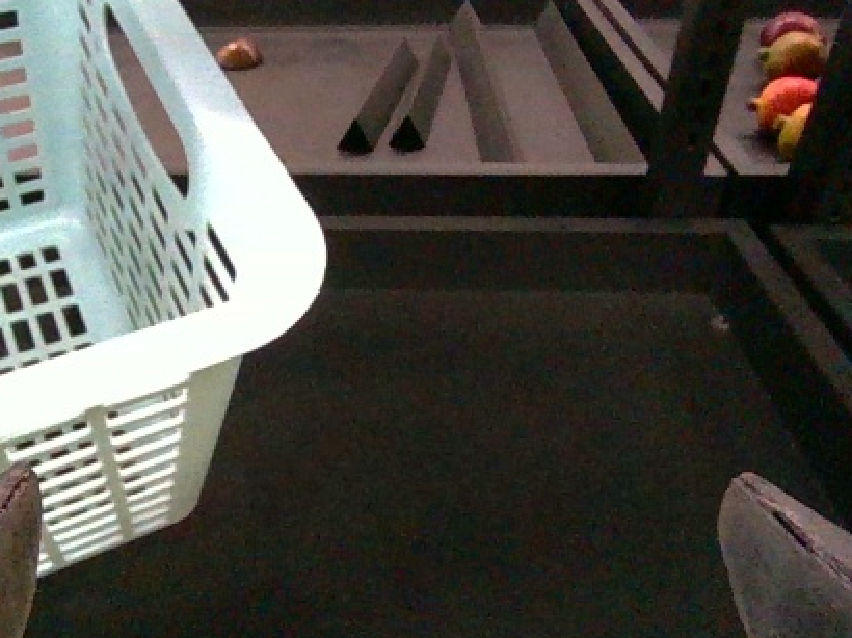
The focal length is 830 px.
Figure out the distance from the fingertips to the pale aqua basket at 252,200. (Unit: centimeters) A rough figure will do. 15
